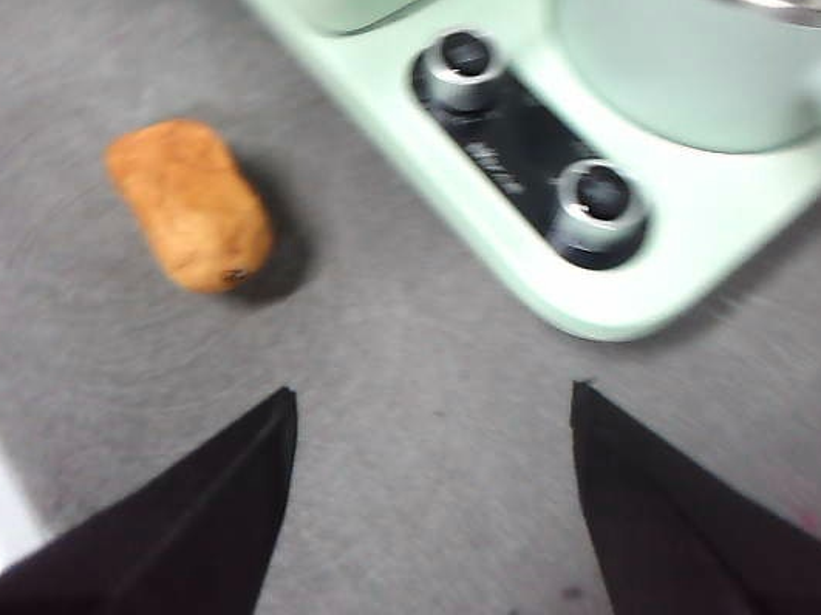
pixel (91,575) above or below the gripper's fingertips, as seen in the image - below
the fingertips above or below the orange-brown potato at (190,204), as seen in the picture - below
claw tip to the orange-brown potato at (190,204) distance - 0.199 m
